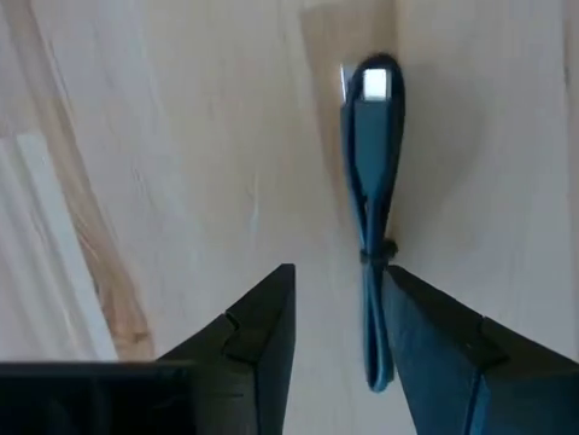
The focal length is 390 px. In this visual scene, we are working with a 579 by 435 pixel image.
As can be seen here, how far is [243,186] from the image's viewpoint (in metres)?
0.142

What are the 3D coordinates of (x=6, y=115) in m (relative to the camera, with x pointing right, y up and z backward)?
(-0.099, 0.036, -0.140)

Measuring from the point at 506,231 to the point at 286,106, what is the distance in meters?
0.093

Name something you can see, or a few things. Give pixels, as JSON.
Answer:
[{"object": "bundled USB cable", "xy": [373, 181]}]

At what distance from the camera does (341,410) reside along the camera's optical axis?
0.526 ft

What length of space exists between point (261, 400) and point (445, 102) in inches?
4.52

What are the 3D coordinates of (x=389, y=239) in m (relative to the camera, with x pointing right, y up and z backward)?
(0.037, -0.008, -0.143)

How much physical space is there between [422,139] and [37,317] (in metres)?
0.162

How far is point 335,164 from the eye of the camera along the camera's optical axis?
0.139 m

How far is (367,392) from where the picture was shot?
158 mm

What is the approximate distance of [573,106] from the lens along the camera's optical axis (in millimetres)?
132

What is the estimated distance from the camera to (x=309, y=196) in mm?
142

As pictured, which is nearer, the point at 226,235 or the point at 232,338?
the point at 232,338

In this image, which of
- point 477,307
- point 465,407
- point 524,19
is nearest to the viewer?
point 465,407

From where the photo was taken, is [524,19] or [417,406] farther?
[524,19]

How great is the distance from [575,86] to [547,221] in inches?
1.90

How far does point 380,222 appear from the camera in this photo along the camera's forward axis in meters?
0.135

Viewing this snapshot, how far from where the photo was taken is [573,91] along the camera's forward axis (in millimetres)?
131
